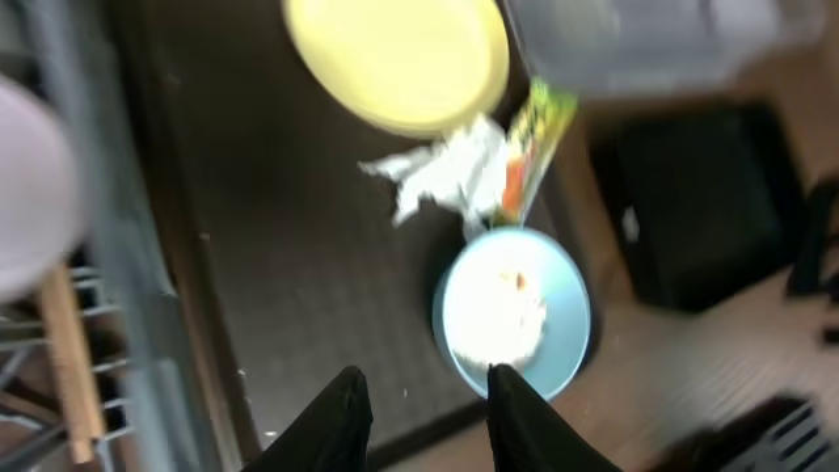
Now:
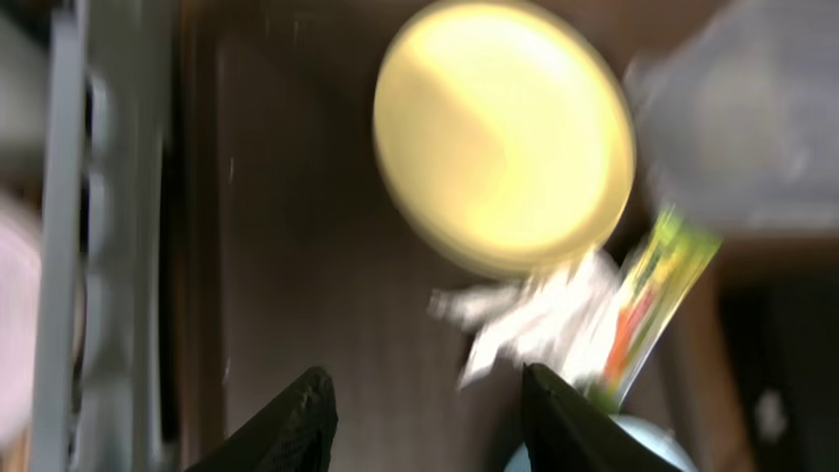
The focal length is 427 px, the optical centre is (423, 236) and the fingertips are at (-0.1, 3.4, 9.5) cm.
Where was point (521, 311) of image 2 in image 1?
[433, 165]
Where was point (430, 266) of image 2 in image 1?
[354, 144]
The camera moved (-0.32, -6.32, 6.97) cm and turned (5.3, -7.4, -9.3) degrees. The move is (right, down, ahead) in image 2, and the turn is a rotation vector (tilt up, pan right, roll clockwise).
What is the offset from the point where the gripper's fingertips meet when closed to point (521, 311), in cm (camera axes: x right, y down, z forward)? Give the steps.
In image 1: (433, 165)
Lens distortion: small
Corrected for the turn = (433, 165) rotated by (-5.3, 7.4, 9.3) degrees = (496, 211)
Parallax in y = 211 - 311 = -100 px
Pixels from centre = 211 - 236 = -25 px
Depth = (focal length * move down - pixels from centre * move ahead) / parallax = (427 * (-6.32) - (-25) * 6.97) / (-100) = (-2698.64 - (-174.25)) / (-100) = -2524.39 / (-100) = 25.2 cm
Right of the camera = (x - centre x) * depth / focal length = (521 - 423) * 25.2 / 427 = 5.8 cm
Down from the camera = (y - centre y) * depth / focal length = (311 - 236) * 25.2 / 427 = 4.4 cm
From the fingertips = (right, down, depth) - fingertips = (5.8, 4.4, 25.2) - (-0.1, 3.4, 9.5) = (5.9, 1.0, 15.7) cm
Between the fingers? no
